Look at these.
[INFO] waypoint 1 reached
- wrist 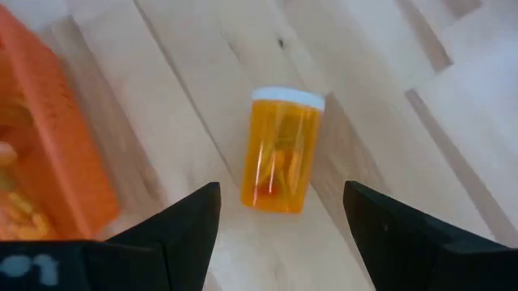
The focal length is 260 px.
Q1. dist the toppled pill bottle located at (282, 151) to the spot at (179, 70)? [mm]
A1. 97 millimeters.

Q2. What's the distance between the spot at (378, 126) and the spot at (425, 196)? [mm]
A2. 58 millimeters.

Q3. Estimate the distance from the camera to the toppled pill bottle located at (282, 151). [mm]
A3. 153 millimeters.

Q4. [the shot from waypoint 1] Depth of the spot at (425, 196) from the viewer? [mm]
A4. 179 millimeters.

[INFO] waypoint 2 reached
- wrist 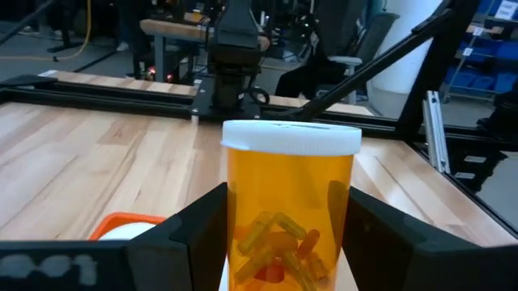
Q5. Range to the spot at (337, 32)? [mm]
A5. 124 millimeters.

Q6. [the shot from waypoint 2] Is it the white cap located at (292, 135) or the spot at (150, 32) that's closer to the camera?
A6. The white cap located at (292, 135).

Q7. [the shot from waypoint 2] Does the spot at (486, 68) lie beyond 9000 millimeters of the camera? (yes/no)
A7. No.

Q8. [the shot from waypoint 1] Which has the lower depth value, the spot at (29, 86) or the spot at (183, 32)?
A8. The spot at (29, 86).

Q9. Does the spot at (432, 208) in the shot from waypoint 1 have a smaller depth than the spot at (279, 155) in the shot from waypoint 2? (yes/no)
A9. No.

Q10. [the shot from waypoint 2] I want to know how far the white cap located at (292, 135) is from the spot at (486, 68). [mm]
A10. 5308 millimeters.

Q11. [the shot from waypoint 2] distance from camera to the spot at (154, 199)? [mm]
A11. 288 millimeters.

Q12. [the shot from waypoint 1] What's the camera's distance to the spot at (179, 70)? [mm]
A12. 186 millimeters.

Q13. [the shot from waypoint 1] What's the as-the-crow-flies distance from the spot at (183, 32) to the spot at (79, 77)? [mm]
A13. 81 millimeters.

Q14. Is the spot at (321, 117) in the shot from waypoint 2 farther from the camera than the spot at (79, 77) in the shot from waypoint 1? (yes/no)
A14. Yes.

